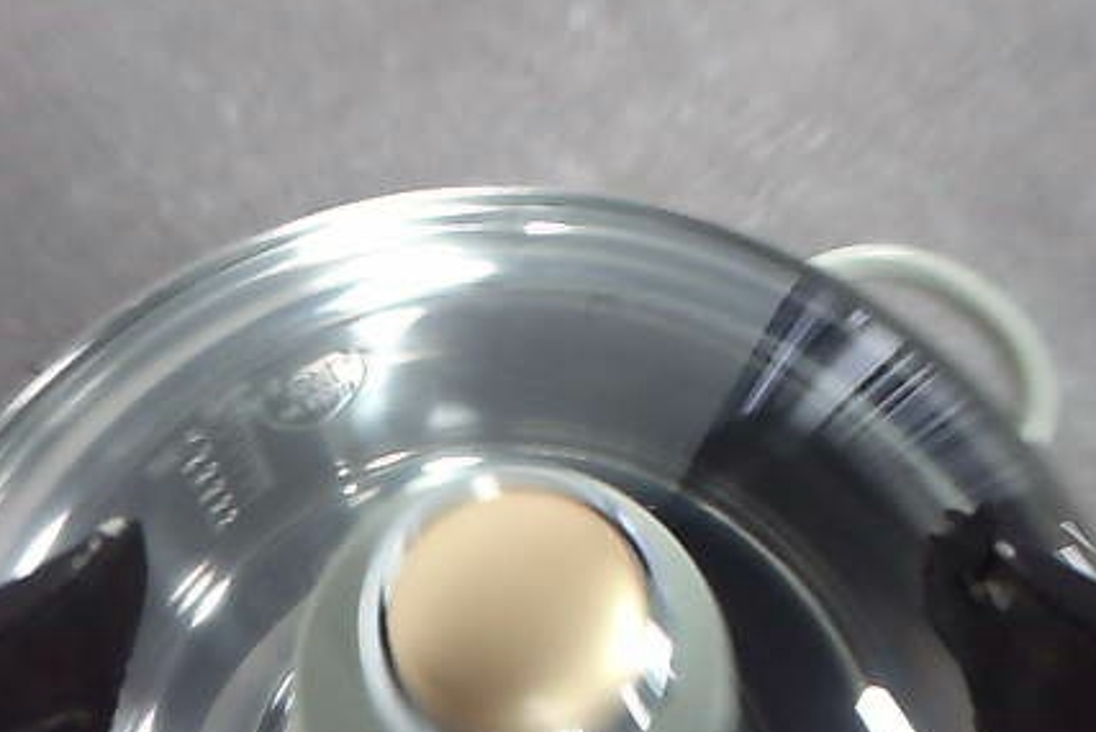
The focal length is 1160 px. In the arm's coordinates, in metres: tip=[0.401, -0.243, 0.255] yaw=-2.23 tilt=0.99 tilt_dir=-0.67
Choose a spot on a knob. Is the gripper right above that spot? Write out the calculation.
Knob: at (524, 689)
Where the gripper would land: (539, 686)
Offset right in the image ≈ -0.002 m
Offset up in the image ≈ 0.000 m
Image right, in the arm's axes = (cos(yaw), sin(yaw)) = (cos(-2.23), sin(-2.23)) = (-0.612, -0.790)
Image up, in the arm's axes = (-sin(yaw), cos(yaw)) = (0.790, -0.612)
Move = offset right * image right + offset up * image up = -0.002 * (-0.612, -0.790) + 0.000 * (0.790, -0.612) = (0.001, 0.002) m
New position = tip + move = (0.401, -0.243) + (0.001, 0.002) = (0.402, -0.241) m
Distance to move = sqrt(0.001^2 + 0.002^2) = 0.002 m
Lined up (within 0.02 m)? 0.002 < 0.02, so yes
